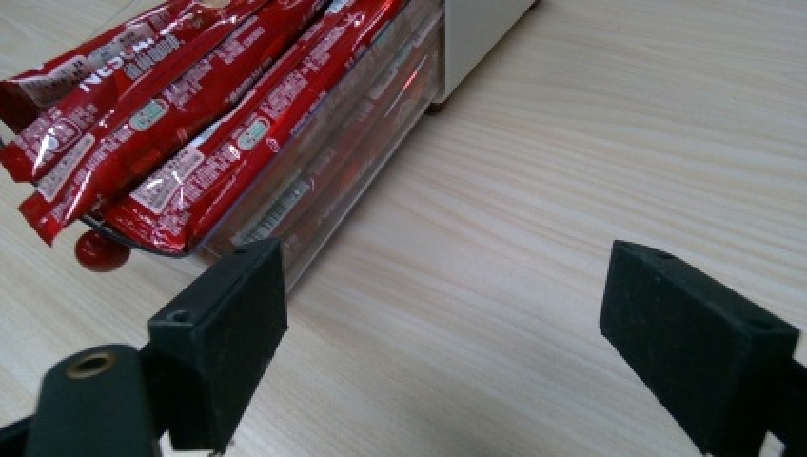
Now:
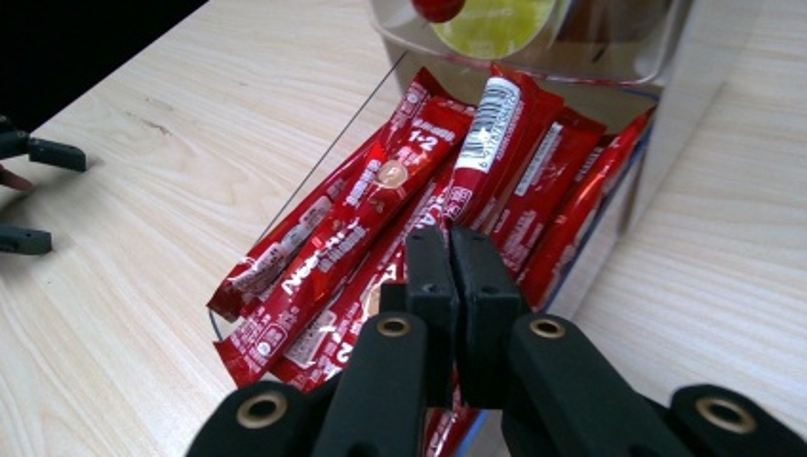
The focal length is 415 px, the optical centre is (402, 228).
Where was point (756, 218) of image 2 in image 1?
[557, 98]
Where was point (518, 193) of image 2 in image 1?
[332, 11]
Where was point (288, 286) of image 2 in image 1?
[86, 85]
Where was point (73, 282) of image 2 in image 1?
out of view
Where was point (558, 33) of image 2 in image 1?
out of view
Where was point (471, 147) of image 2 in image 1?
out of view
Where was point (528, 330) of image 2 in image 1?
on the gripper
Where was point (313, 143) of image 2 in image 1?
hidden
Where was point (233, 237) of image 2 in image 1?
hidden
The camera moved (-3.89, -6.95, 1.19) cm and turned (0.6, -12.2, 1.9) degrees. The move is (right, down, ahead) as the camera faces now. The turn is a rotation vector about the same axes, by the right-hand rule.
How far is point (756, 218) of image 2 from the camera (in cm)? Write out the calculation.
Match in image 1: (557, 98)
Lens distortion: small
Corrected for the turn = (557, 98) rotated by (-0.6, 12.2, -1.9) degrees = (662, 81)
Parallax in y = 81 - 218 = -137 px
Pixels from centre = 81 - 228 = -147 px
Depth = (focal length * move down - pixels from centre * move ahead) / parallax = (415 * (-6.95) - (-147) * 1.19) / (-137) = (-2884.25 - (-174.93)) / (-137) = -2709.32 / (-137) = 19.8 cm
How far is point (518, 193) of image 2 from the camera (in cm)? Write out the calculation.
Match in image 1: (332, 11)
Lens distortion: small
Corrected for the turn = (332, 11) rotated by (-0.6, 12.2, -1.9) degrees = (414, 21)
Parallax in y = 21 - 193 = -172 px
Pixels from centre = 21 - 228 = -207 px
Depth = (focal length * move down - pixels from centre * move ahead) / parallax = (415 * (-6.95) - (-207) * 1.19) / (-172) = (-2884.25 - (-246.33)) / (-172) = -2637.92 / (-172) = 15.3 cm
